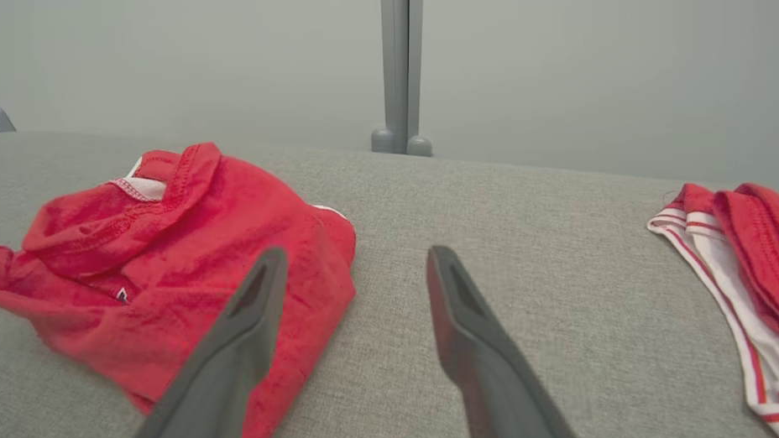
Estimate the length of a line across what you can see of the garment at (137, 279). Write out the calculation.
True span ≈ 12.2 cm
Edge pixels: (86, 364), (216, 148)
Span in the image = √((216 − 86)² + (364 − 148)²) = 252 px
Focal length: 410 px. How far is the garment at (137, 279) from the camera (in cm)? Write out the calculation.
Depth = focal length × true span / span in the image = 410 × 12.2 / 252 = 19.8 cm
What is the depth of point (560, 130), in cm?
61.1
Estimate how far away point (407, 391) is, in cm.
19.2
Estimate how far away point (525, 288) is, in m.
0.238
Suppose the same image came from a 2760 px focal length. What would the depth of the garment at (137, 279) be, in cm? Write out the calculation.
Depth = focal length × true span / span in the image = 2760 × 12.2 / 252 = 133.6 cm
